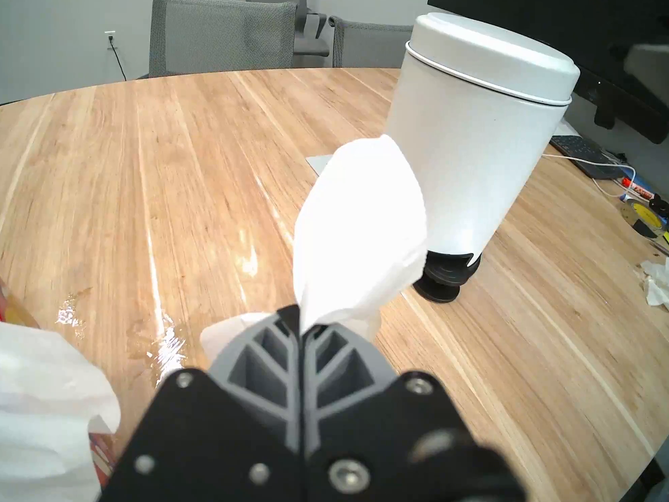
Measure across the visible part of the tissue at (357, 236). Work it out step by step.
Real size ≈ 5.1 cm
Edge pixels: (294, 234), (426, 239)
Apparent size = sqrt((426 - 294)^2 + (239 - 234)^2) = 132 px
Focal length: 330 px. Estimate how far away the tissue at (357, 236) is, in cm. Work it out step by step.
Distance = focal length * real size / apparent size = 330 * 5.1 / 132 = 12.7 cm
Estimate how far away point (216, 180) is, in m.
0.500
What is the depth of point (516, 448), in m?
0.257
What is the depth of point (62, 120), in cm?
59.8
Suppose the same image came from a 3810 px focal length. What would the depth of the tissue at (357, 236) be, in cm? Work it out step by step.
Distance = focal length * real size / apparent size = 3810 * 5.1 / 132 = 147.2 cm
